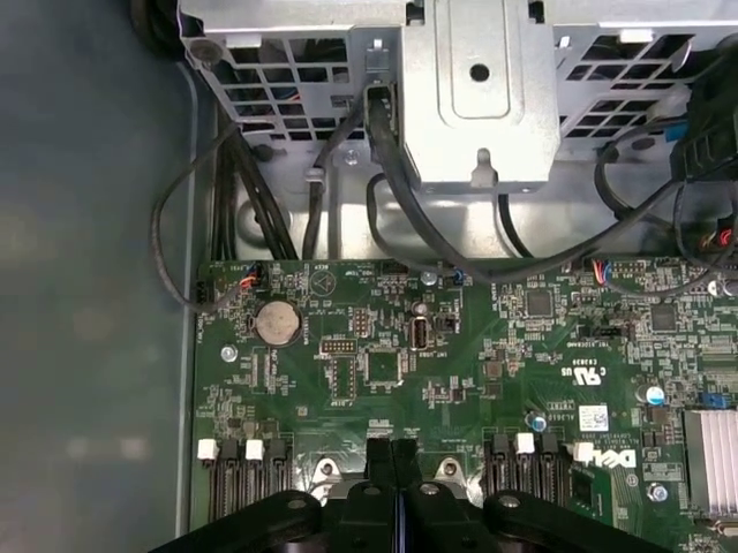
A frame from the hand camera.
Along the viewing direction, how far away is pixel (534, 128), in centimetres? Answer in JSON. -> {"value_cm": 14.1}
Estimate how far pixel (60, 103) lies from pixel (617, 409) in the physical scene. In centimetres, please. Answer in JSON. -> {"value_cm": 24.1}
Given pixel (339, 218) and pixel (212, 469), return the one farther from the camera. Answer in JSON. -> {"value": "pixel (339, 218)"}
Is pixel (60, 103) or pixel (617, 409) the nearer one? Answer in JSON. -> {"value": "pixel (60, 103)"}
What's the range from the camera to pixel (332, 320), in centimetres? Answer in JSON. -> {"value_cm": 21.6}
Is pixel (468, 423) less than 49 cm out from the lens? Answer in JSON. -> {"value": true}
